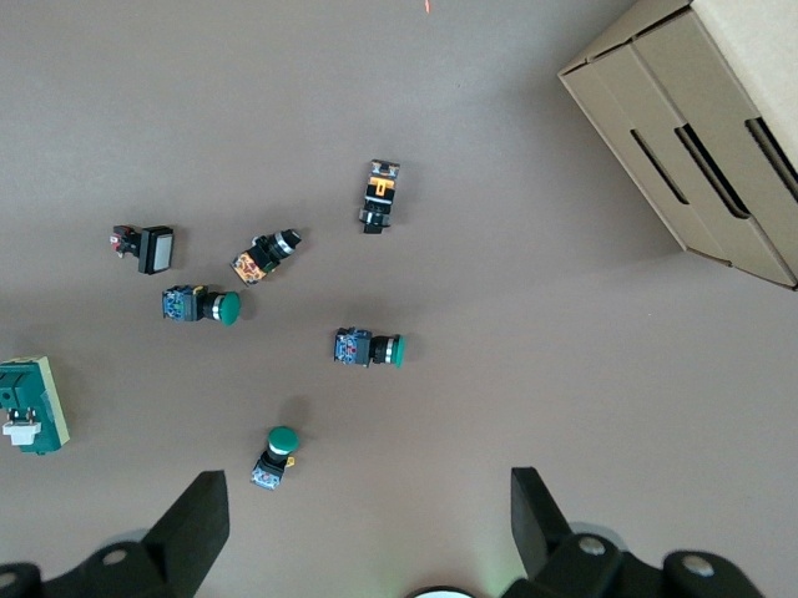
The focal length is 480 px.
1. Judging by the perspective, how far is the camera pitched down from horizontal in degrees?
roughly 73°
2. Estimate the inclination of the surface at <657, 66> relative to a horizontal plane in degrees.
roughly 90°
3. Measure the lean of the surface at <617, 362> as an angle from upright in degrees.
roughly 90°
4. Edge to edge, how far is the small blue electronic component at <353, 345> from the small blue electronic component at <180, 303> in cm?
roughly 11.4 cm
